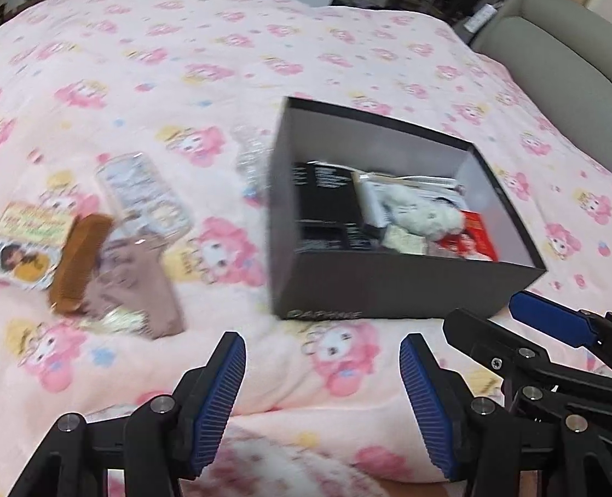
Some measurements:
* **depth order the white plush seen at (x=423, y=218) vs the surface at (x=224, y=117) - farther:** the surface at (x=224, y=117)
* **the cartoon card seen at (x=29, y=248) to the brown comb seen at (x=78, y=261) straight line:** 6.9 cm
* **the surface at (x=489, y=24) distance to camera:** 110.9 cm
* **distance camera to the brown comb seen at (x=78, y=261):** 28.7 cm
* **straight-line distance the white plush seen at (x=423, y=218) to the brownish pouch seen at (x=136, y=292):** 31.2 cm
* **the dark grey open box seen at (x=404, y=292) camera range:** 30.9 cm
